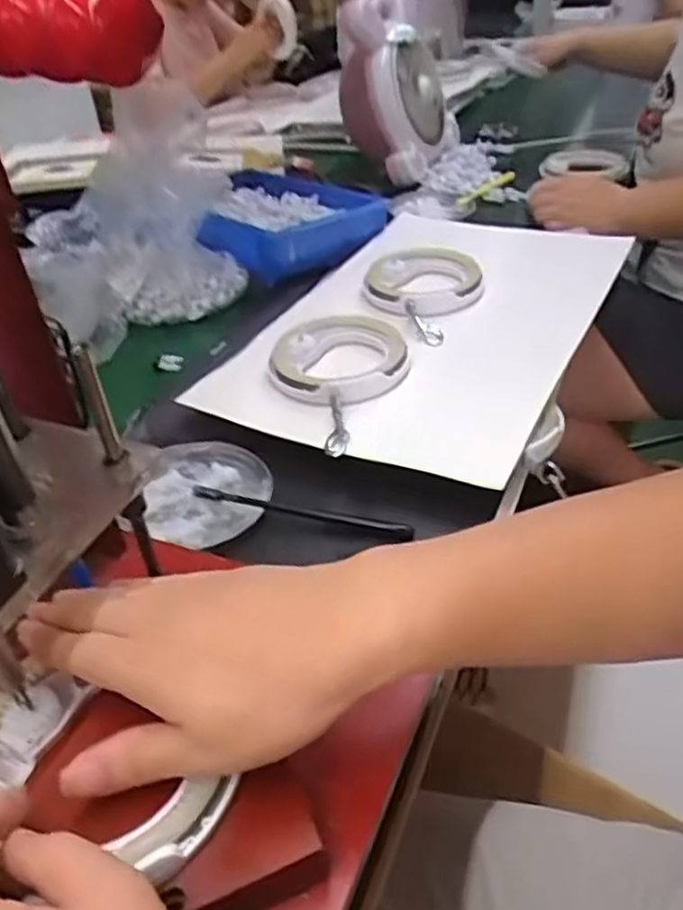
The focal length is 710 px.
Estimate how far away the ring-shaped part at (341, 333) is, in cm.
67.4
